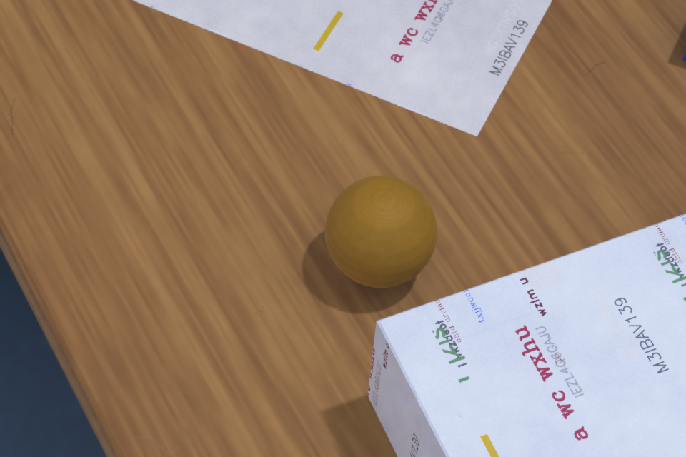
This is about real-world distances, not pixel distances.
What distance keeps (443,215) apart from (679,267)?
0.111 m

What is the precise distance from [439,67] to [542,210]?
8.4 centimetres

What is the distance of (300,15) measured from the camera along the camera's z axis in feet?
2.260

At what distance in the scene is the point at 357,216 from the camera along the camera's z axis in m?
0.581

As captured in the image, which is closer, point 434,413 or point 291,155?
point 434,413

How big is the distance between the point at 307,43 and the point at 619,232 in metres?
0.158

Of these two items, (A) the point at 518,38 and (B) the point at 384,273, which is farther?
(A) the point at 518,38

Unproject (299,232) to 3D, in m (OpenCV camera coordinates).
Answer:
(-0.017, 0.002, 0.623)

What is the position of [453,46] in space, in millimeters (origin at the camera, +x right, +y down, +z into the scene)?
(48, -79, 683)

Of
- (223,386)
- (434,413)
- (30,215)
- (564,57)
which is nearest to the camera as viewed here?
(434,413)

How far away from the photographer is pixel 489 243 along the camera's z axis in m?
0.624

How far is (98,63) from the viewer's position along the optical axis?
66.8 cm

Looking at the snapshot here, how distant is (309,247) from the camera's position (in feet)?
2.032

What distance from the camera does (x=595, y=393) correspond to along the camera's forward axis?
525 mm

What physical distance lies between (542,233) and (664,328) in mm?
98

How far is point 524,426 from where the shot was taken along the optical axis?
517mm

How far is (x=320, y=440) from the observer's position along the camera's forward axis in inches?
22.49
